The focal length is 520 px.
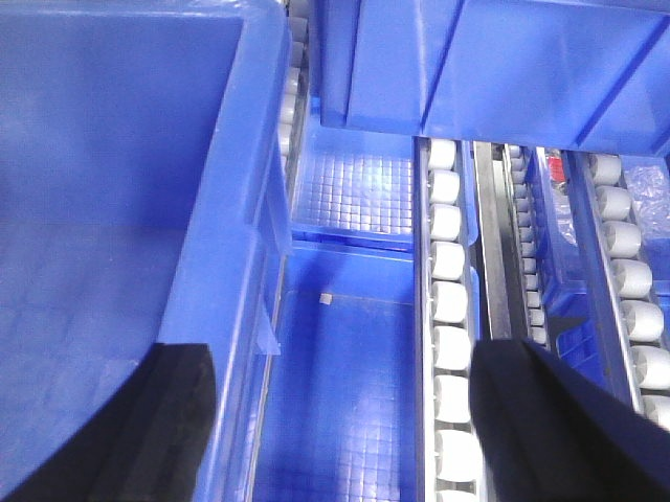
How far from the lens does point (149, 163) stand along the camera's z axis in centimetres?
30.5

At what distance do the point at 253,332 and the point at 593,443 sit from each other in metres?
0.11

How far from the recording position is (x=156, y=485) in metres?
0.08

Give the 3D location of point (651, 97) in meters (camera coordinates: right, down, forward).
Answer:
(0.247, -0.105, 0.400)

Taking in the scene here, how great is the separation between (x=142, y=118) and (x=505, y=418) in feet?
0.79

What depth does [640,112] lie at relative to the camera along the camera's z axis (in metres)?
0.41

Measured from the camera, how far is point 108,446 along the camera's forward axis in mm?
78

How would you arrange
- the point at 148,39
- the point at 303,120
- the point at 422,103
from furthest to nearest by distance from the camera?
1. the point at 303,120
2. the point at 422,103
3. the point at 148,39

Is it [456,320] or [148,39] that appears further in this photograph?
[456,320]

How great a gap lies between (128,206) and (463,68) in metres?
0.26

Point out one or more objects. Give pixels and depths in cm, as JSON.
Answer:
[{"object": "blue bin", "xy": [95, 157], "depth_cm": 30.4}]

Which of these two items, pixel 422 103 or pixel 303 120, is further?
pixel 303 120

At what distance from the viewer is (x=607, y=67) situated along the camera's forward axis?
382 mm

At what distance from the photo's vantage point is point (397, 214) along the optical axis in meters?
0.95

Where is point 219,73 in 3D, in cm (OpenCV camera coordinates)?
(-5.2, -7.5, 24.2)

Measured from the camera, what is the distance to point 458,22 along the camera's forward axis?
0.35m

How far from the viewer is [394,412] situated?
82.9 cm

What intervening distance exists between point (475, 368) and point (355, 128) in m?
0.36
